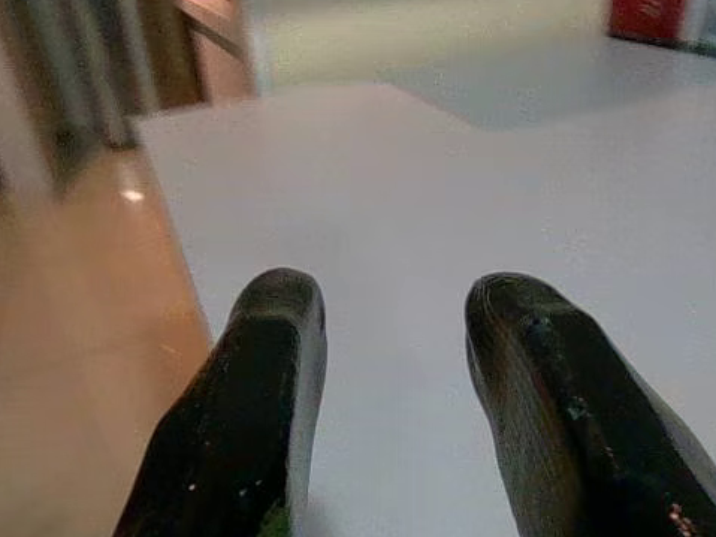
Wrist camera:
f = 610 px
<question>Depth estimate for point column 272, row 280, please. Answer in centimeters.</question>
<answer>11.2 cm or so.</answer>
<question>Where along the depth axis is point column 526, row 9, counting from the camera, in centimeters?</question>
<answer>Around 89.2 cm.</answer>
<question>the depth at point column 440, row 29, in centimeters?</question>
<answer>Somewhere near 86.7 cm.</answer>
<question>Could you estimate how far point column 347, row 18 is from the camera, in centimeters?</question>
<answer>82.8 cm from the camera.</answer>
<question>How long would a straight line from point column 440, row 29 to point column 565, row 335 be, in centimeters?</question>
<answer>About 87.3 cm, straight-line.</answer>
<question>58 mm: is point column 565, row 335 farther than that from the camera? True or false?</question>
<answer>True.</answer>
